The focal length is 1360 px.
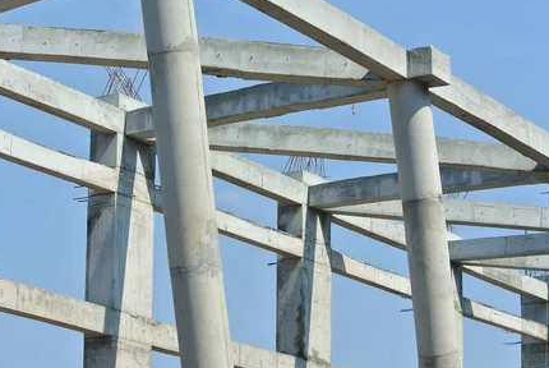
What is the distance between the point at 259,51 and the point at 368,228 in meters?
11.8

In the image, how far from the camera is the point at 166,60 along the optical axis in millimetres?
17336

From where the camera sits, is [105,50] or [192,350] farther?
[105,50]

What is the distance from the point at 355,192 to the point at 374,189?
29.6 inches

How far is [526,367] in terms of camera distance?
135 feet

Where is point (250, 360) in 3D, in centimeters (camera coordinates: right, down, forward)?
(-48, 358, 2770)

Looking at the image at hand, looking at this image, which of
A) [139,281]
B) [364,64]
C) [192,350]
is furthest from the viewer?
[139,281]

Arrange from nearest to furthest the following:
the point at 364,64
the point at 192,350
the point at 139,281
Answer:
the point at 192,350, the point at 364,64, the point at 139,281

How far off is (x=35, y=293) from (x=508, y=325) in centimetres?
1877

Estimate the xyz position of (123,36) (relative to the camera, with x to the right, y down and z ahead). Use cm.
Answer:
(-248, -242, 2225)

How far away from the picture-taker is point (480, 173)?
28982mm

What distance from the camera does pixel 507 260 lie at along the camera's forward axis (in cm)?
3695

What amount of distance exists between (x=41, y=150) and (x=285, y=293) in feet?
28.4

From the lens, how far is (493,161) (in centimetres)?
2685

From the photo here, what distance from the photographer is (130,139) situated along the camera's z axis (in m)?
26.7

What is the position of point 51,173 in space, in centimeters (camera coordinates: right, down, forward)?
(-408, -20, 2485)

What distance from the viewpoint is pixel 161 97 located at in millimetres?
17344

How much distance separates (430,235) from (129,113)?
7.18 metres

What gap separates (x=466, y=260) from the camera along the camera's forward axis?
35.5 m

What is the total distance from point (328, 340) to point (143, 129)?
25.9 ft

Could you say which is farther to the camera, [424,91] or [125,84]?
[125,84]

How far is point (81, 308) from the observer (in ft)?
80.4

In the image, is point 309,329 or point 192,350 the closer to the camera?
point 192,350
